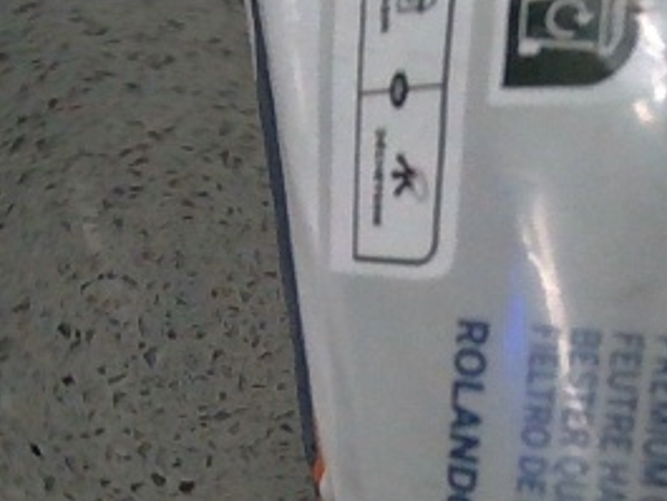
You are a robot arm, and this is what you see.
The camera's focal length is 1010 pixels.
depth check: the surface at (305, 270) beyond the surface at (16, 117)?
(A) Yes
(B) No
-> (B) No
camera to the surface at (383, 33) distance pls
(A) 7 centimetres
(B) 10 centimetres
-> (A) 7 centimetres
What's the range from the camera to the surface at (381, 278)?
(A) 14 centimetres
(B) 7 centimetres
-> (B) 7 centimetres
Tell me the distance from the camera to the surface at (446, 434).
(A) 3 centimetres
(B) 6 centimetres
-> (B) 6 centimetres
Quick one: depth of the surface at (378, 446)?
(A) 7 centimetres
(B) 32 centimetres
(C) 14 centimetres
(D) 70 centimetres
-> (A) 7 centimetres
Could you tell me how far apart the surface at (305, 270) and the surface at (429, 290) really are in cm?
-> 1 centimetre.
